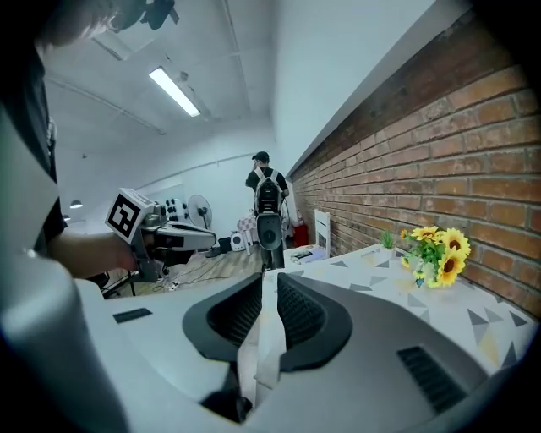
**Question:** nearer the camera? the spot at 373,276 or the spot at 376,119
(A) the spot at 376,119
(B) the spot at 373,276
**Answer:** (B) the spot at 373,276

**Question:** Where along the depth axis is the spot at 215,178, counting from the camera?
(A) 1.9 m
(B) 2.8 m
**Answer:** (B) 2.8 m

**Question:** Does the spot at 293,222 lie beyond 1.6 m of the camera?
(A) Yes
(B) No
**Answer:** (A) Yes

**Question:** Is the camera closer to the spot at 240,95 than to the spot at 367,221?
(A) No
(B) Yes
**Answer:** (A) No

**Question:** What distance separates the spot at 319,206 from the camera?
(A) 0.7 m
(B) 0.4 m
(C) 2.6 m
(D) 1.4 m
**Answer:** (D) 1.4 m

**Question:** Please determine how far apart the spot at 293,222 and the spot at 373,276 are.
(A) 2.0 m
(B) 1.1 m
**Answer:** (A) 2.0 m

